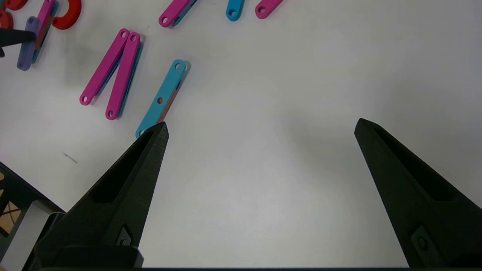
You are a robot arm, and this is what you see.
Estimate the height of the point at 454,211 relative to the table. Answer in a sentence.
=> Relative to the table, the height of the point at 454,211 is 0.189 m.
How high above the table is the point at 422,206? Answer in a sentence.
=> The point at 422,206 is 0.185 m above the table.
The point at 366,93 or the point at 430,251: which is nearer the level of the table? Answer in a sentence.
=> The one that's lower is the point at 366,93.
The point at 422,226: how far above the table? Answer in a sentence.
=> Measured up from the table, the point at 422,226 is at 0.185 m.
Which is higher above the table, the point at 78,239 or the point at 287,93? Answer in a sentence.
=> The one that's higher is the point at 78,239.
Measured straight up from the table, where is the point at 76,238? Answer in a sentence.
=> Measured up from the table, the point at 76,238 is at 0.225 m.
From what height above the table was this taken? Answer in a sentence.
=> The lens's height over the table is 0.277 m.
